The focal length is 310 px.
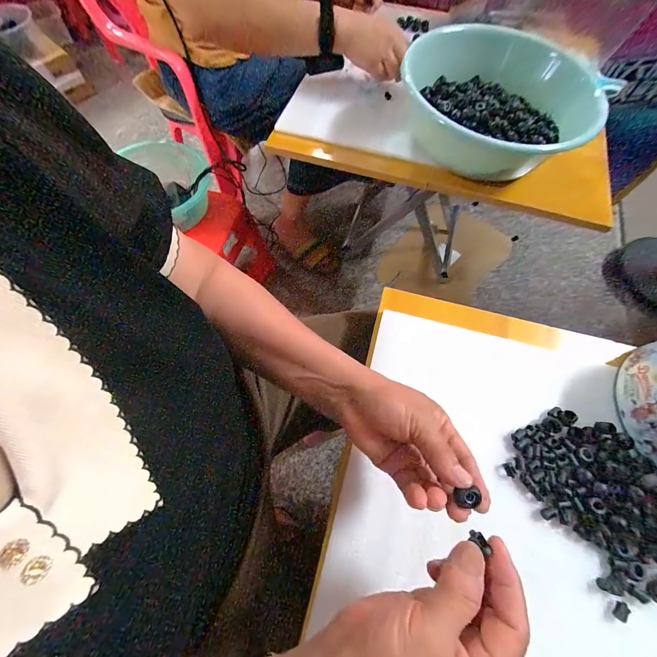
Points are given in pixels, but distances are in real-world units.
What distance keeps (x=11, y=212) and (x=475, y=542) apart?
13.91 inches

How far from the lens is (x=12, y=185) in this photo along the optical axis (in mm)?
180

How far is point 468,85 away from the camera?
0.534m

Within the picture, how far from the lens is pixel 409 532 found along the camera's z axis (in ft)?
0.964

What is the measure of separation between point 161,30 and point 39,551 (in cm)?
99.2

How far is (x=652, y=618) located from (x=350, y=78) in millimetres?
891

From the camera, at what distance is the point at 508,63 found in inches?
22.97

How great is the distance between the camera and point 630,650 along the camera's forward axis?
0.860ft

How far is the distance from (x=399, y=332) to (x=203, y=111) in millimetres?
821

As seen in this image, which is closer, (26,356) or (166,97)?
(26,356)

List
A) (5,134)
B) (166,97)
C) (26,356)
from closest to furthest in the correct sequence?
(26,356) → (5,134) → (166,97)

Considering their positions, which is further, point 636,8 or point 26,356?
point 636,8

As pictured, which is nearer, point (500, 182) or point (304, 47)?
point (500, 182)

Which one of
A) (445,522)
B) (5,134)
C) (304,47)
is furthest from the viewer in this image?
(304,47)

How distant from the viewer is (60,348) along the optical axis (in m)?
0.145

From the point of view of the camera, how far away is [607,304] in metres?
1.059

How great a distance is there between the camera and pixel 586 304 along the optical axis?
1.086 metres

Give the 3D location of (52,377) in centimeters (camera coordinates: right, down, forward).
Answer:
(-12.7, 2.2, 14.0)

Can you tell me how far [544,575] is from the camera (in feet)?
0.943

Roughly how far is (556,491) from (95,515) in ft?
1.270

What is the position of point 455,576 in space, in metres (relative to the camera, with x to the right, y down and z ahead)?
(0.076, 0.150, 0.185)

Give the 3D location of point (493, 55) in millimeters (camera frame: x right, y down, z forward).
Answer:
(313, -517, 578)

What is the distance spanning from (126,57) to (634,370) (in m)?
1.255
